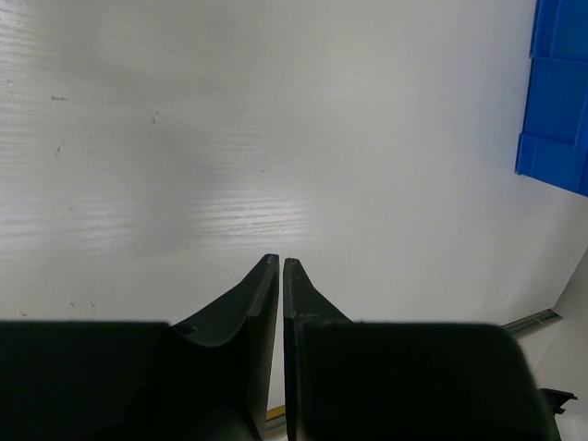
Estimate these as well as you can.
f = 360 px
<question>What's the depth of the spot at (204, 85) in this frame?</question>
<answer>I'd estimate 20.9 cm.</answer>
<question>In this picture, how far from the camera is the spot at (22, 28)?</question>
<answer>It's about 16.0 cm away.</answer>
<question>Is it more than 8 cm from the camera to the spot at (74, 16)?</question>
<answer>yes</answer>
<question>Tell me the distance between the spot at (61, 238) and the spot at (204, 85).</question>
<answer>Straight line: 12.0 cm.</answer>
